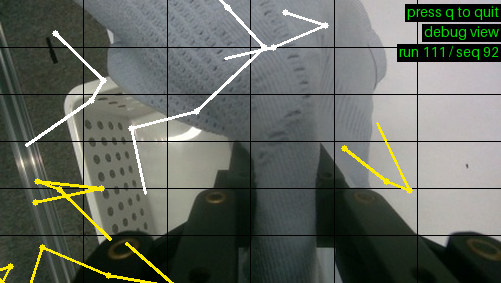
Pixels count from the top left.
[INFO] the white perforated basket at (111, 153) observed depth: 231 mm
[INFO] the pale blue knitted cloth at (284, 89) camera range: 82 mm
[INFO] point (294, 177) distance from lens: 81 mm
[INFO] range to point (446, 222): 289 mm
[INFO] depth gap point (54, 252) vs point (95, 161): 727 mm
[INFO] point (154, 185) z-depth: 278 mm
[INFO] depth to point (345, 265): 69 mm
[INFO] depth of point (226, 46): 86 mm
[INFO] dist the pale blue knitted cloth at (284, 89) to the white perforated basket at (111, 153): 204 mm
